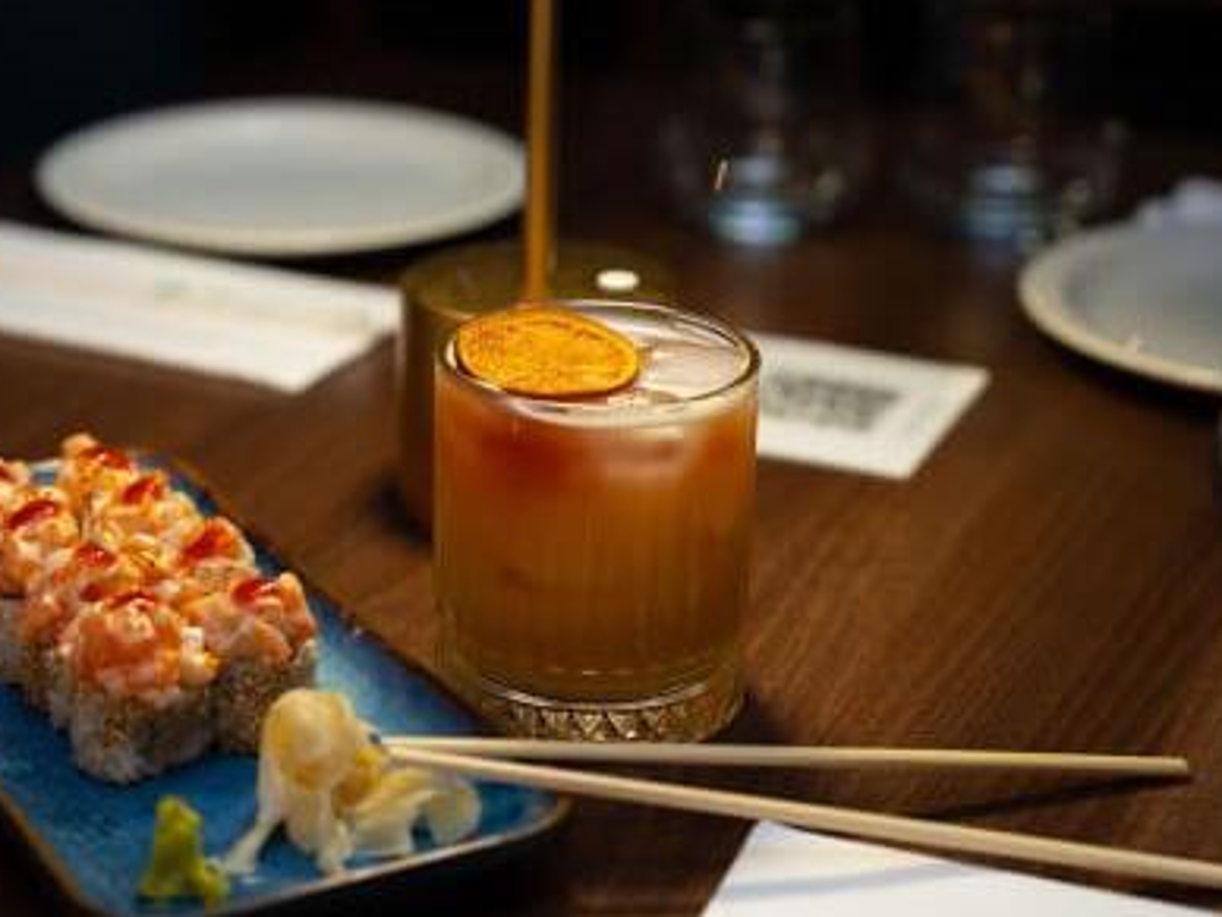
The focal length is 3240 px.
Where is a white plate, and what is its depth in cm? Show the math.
Position in the image: (288, 174)
Opposite edges: (36, 174), (521, 174)
Span in the image = 521 - 36 = 485 px
Actual span ≈ 20.1 cm
Depth = focal length · actual span / span in the image = 3240 · 20.1 / 485 = 134.3 cm
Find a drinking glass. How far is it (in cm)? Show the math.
Position in the image: (599, 537)
Opposite edges: (565, 738), (647, 307)
Span in the image = √((647 - 565)² + (738 - 307)²) = 439 px
Actual span ≈ 11.3 cm
Depth = focal length · actual span / span in the image = 3240 · 11.3 / 439 = 83.4 cm
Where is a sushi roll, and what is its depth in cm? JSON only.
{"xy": [118, 606], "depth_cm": 79.9}
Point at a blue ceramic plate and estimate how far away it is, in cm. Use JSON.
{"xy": [92, 808], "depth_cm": 78.6}
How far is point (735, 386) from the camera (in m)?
0.819
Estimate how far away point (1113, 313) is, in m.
1.147
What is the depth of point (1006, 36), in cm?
125.4
